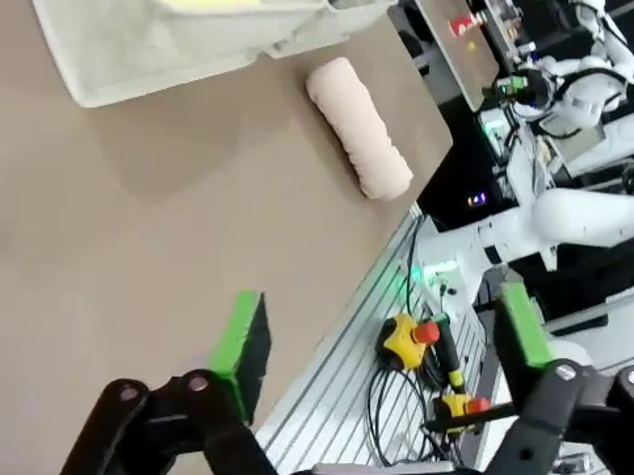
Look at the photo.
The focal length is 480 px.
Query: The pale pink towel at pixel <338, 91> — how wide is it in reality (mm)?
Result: It measures about 63 mm.
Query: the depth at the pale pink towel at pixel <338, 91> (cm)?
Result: Somewhere near 64.9 cm.
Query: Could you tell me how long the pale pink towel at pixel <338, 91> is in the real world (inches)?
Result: around 8.5 in
